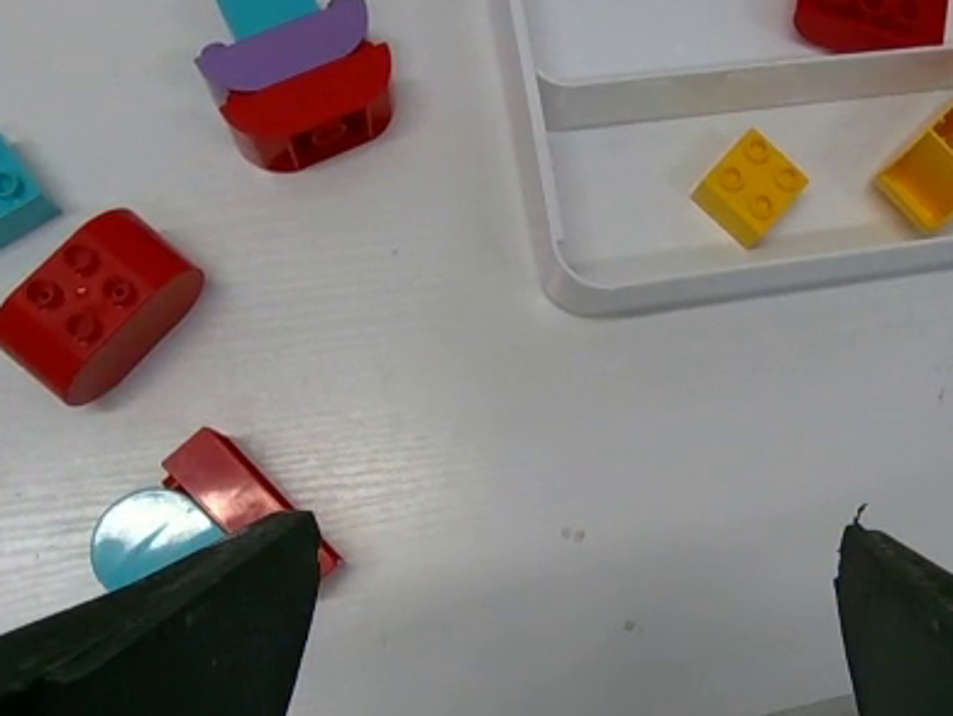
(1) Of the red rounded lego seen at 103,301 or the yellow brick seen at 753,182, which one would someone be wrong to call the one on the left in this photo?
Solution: The yellow brick.
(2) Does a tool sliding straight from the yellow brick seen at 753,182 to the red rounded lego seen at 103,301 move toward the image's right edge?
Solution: No.
